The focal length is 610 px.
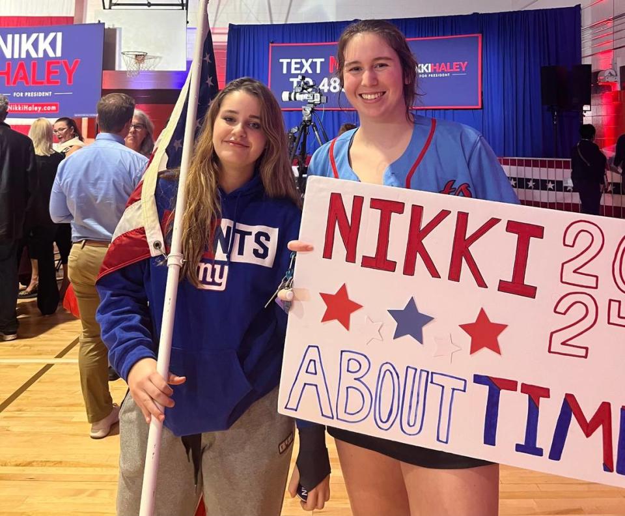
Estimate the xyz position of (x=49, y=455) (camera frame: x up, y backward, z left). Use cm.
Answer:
(-86, -265, 115)

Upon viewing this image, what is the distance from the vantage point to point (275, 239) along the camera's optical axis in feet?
4.13

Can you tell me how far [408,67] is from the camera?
1273 millimetres

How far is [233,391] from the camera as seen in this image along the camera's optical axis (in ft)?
4.00

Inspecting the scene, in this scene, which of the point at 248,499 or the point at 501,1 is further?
the point at 501,1

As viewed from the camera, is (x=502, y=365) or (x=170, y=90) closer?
(x=502, y=365)

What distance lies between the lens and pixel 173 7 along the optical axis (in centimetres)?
932

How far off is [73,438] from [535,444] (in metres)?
2.35

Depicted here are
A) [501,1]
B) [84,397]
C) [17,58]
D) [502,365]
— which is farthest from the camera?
[501,1]

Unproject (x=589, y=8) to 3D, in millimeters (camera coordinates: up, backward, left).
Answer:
(3757, -9172, -4179)

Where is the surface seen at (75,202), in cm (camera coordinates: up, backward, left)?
(26, -285, 111)

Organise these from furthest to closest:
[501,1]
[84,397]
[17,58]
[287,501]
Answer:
[501,1]
[17,58]
[84,397]
[287,501]

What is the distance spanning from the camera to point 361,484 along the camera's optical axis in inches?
51.1

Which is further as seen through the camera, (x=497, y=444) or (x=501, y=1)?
(x=501, y=1)

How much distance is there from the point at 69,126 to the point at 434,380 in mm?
4238

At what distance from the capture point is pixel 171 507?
4.11 ft

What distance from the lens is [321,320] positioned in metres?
1.19

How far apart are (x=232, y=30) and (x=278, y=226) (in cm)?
968

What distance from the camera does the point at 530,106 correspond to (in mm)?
9750

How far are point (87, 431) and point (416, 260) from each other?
7.66 feet

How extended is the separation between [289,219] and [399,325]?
326 millimetres

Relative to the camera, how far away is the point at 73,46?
316 inches

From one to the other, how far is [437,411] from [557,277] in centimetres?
33
